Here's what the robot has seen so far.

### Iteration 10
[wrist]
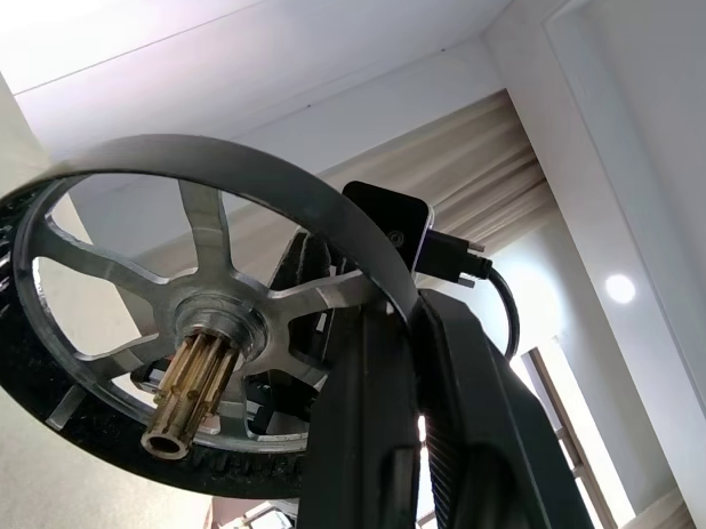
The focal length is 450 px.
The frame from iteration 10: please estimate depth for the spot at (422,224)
Approx. 18.8 centimetres.

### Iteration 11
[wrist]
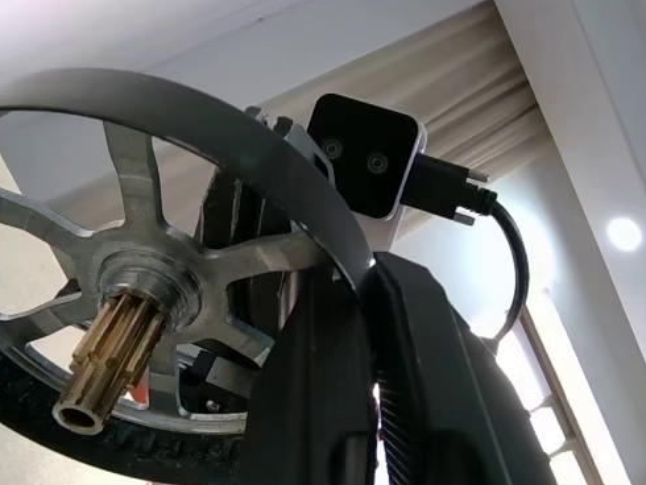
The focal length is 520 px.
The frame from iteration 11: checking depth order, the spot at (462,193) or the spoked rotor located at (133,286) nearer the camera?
The spoked rotor located at (133,286).
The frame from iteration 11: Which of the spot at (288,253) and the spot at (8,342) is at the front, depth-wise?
The spot at (288,253).
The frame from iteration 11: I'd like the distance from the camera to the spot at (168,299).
Approx. 10.0 centimetres.
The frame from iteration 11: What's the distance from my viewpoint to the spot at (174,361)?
Approx. 13.1 centimetres.
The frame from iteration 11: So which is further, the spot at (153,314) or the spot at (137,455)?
The spot at (137,455).
